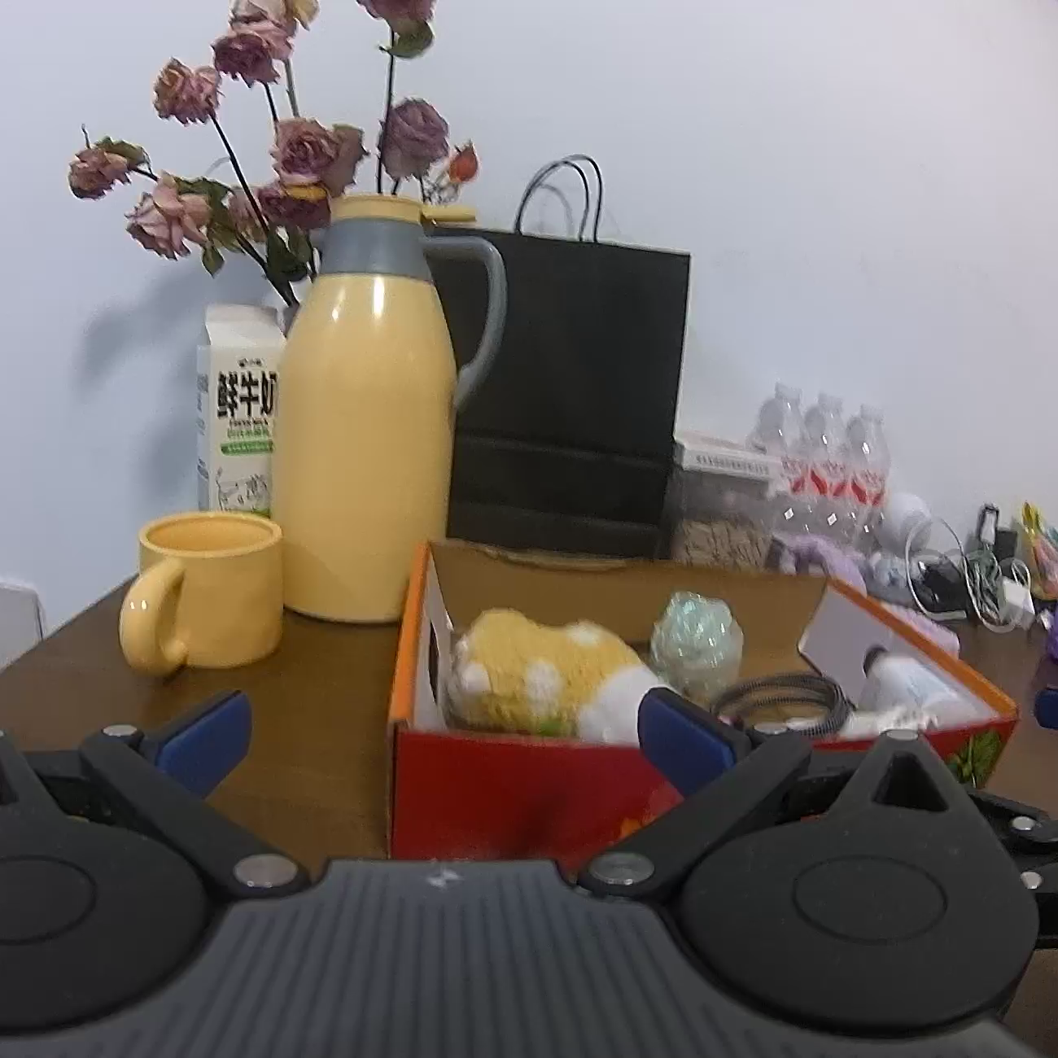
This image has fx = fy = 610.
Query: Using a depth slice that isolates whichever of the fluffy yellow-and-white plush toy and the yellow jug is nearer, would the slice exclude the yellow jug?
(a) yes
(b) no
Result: a
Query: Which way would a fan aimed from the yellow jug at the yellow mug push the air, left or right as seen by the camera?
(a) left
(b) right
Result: a
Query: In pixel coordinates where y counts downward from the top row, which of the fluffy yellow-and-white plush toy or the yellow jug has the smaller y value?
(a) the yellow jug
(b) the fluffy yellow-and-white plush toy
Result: a
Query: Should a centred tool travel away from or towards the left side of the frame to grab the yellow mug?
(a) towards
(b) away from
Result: a
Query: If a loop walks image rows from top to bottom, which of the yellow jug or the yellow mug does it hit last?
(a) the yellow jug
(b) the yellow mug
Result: b
